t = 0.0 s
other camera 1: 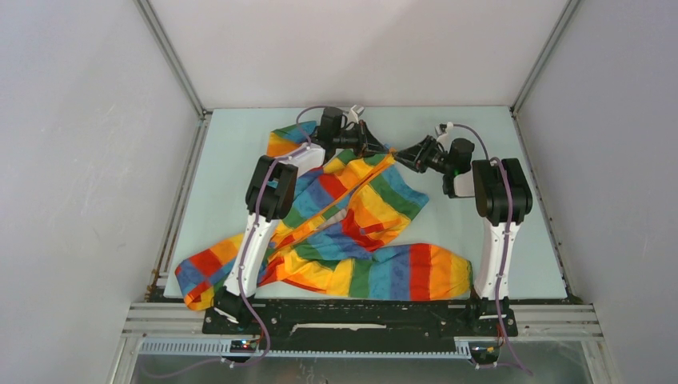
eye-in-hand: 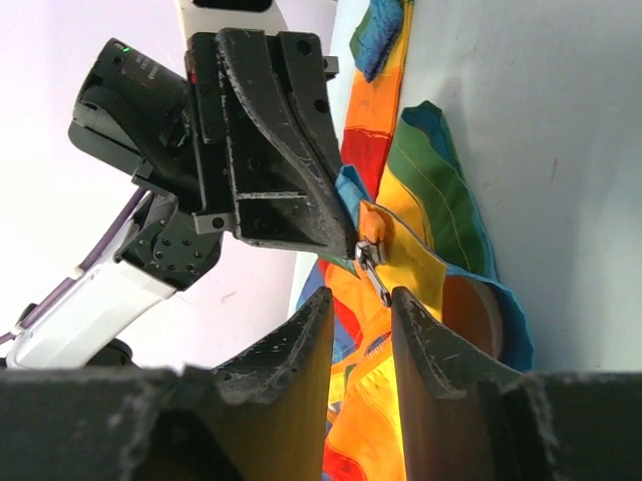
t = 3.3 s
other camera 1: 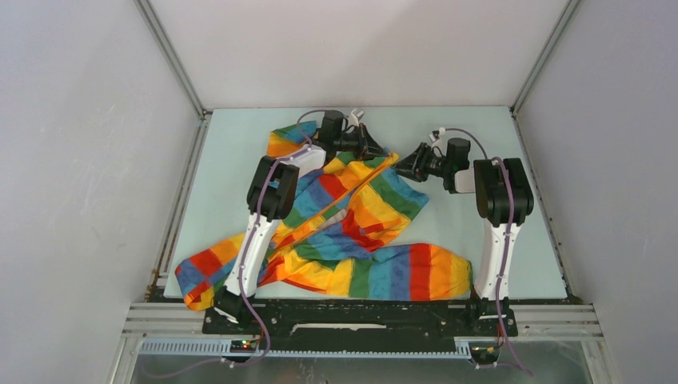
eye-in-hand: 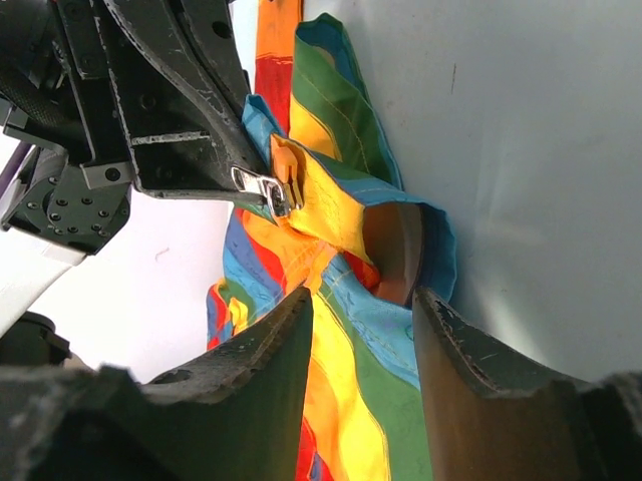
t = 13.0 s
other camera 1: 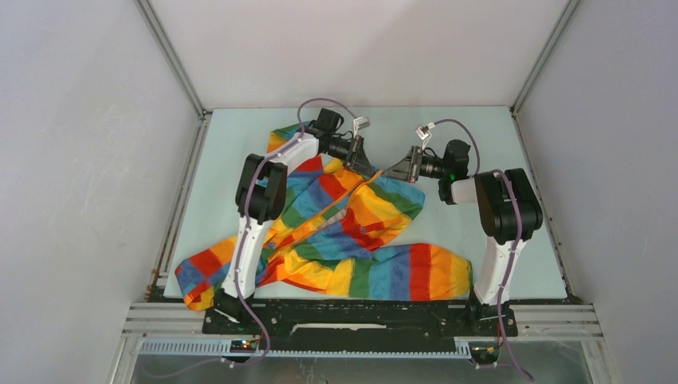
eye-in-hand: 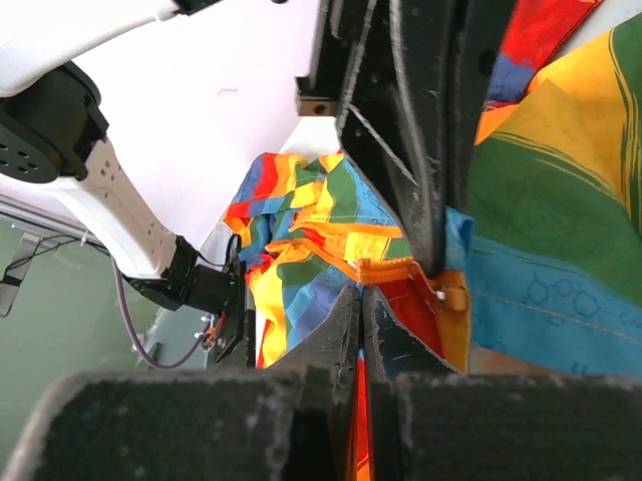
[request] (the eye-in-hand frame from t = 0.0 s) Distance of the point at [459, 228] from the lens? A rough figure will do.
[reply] Approximately 24 centimeters.
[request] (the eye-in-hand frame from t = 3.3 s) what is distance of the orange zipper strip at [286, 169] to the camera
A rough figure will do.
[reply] Approximately 13 centimeters.
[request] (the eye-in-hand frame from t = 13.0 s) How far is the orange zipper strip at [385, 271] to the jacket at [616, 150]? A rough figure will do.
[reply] Approximately 16 centimeters.
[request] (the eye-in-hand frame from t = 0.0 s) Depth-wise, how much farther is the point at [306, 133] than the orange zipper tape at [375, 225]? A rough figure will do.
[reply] Approximately 5 centimeters.
